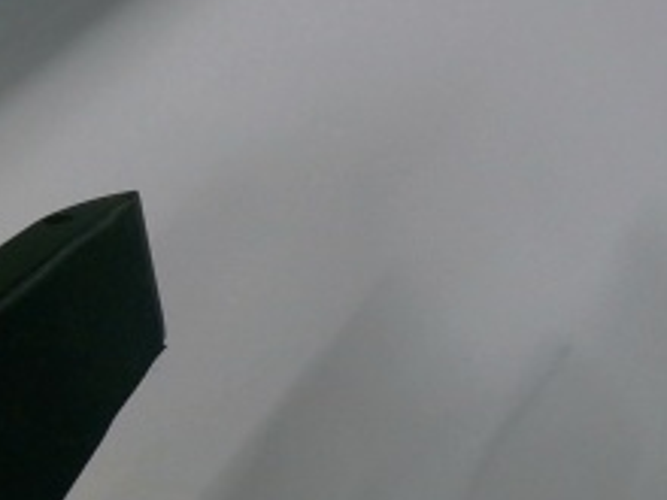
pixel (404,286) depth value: 13.6 centimeters.
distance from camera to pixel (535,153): 14.5 centimeters.
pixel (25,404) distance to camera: 7.4 centimeters.
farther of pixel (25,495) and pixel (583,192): Pixel (583,192).
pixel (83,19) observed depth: 19.3 centimeters.
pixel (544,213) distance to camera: 13.7 centimeters.
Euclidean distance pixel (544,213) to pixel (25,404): 10.3 centimeters.
